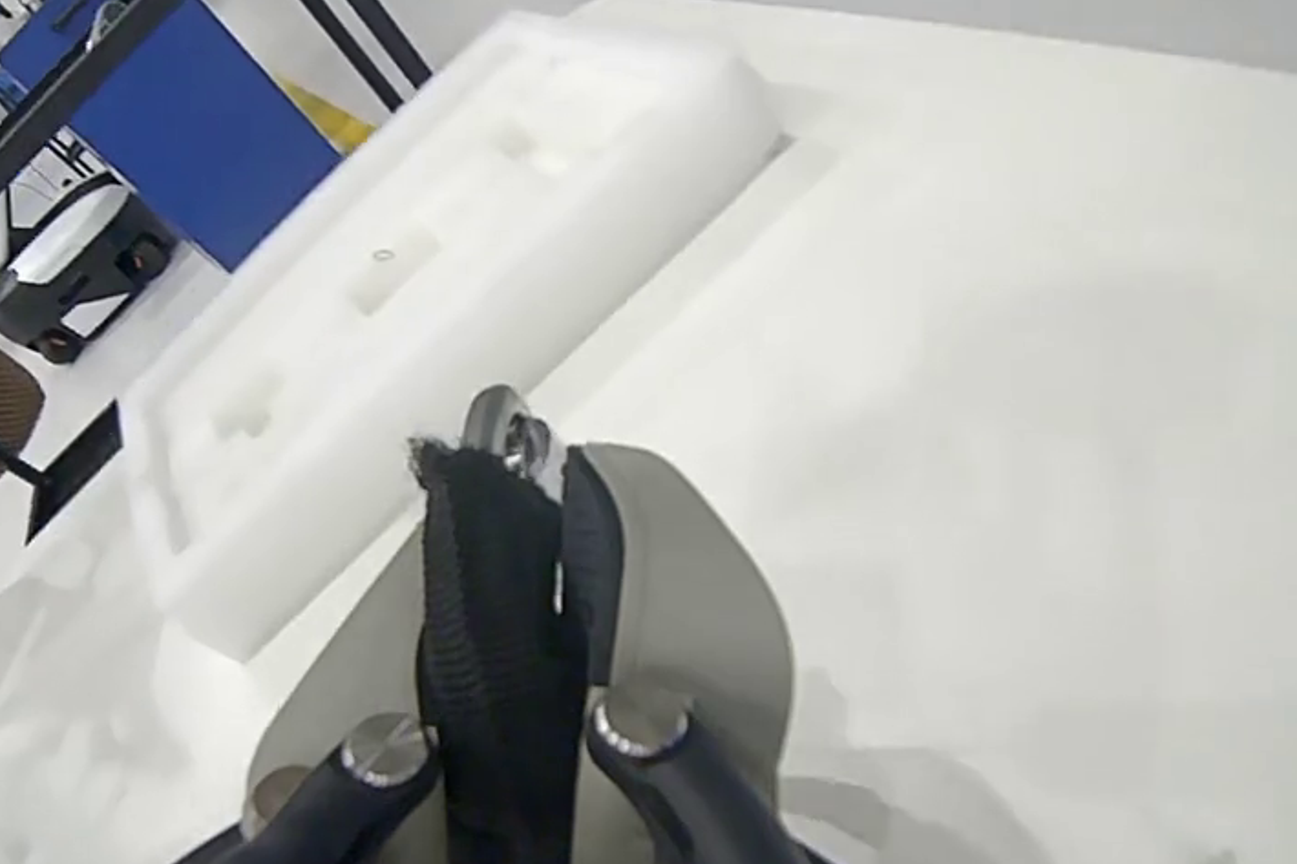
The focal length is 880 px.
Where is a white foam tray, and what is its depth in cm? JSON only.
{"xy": [609, 187], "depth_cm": 31.2}
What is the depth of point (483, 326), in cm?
31.8
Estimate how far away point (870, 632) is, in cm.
21.2
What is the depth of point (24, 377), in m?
1.297
